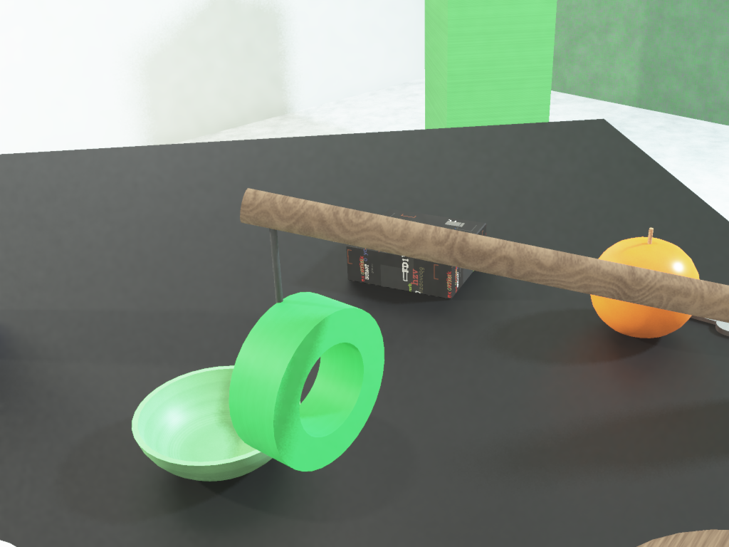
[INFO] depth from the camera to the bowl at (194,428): 46.4 centimetres
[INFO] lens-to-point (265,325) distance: 25.8 centimetres
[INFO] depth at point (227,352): 54.3 centimetres
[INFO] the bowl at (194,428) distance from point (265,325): 22.7 centimetres
